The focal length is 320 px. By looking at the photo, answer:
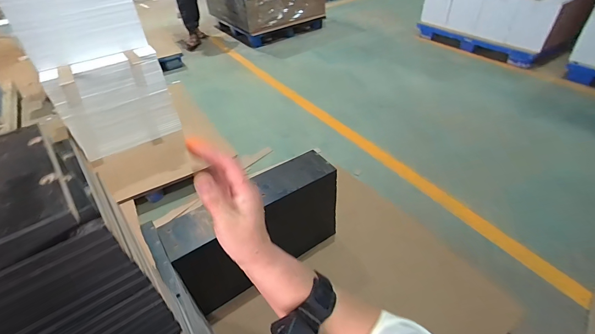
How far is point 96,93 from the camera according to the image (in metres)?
1.625

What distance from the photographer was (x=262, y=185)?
1018mm

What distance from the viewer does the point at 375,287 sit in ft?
3.674

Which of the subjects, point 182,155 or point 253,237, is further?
point 182,155

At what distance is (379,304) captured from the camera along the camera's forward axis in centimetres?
111.4

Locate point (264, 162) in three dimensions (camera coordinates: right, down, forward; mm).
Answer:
(-189, -24, 1853)

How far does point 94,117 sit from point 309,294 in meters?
1.723

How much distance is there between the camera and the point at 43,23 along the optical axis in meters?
1.535

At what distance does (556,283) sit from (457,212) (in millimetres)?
428

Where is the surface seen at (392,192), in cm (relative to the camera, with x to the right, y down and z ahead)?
(52.3, 14.1, 176.7)

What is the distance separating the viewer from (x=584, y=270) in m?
1.280

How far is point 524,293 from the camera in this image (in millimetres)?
1304

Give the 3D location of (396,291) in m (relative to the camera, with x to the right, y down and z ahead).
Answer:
(0.335, 0.422, 1.088)

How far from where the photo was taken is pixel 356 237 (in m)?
1.239

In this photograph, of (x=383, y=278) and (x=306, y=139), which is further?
(x=306, y=139)

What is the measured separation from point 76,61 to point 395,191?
1.817 m

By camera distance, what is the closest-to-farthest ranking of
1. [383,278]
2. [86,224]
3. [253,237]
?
[86,224]
[253,237]
[383,278]

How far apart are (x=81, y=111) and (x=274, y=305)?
1.682 meters

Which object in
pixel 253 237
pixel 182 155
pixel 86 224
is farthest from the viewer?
pixel 182 155

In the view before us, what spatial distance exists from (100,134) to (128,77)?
339 mm

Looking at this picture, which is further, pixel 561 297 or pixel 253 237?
pixel 561 297

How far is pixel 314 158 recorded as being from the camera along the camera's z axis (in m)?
1.113

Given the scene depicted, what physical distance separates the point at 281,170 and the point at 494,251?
102.6cm
